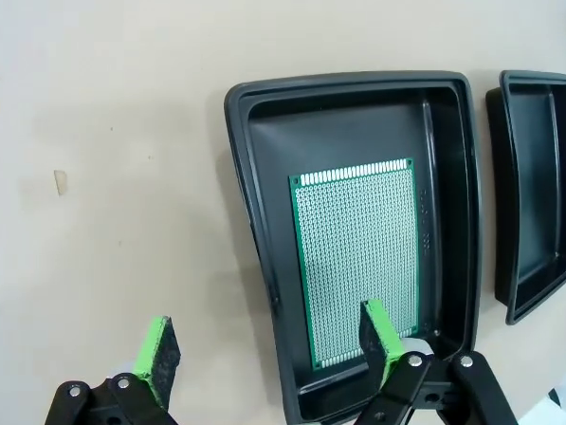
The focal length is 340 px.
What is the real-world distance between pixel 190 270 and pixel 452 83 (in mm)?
169

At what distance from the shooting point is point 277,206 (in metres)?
0.170

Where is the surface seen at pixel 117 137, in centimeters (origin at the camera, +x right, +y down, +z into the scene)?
(-7.6, -3.5, 14.3)

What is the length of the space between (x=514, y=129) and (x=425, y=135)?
65 millimetres

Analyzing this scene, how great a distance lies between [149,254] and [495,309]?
269 millimetres

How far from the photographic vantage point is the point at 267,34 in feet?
0.514

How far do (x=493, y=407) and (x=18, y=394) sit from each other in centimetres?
23.1

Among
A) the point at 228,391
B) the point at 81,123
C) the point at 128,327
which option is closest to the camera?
the point at 81,123

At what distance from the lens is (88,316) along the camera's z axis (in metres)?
0.149

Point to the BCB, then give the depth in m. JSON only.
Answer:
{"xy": [356, 256], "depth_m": 0.190}

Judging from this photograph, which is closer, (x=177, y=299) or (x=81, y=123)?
(x=81, y=123)

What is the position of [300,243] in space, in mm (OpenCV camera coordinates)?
(9, 16, 177)

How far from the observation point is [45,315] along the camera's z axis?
141 mm

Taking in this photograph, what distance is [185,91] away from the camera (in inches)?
5.88

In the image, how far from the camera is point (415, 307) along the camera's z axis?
211 mm

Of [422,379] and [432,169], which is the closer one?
[422,379]

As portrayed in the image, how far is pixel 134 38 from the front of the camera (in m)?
0.137

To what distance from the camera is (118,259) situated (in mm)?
151
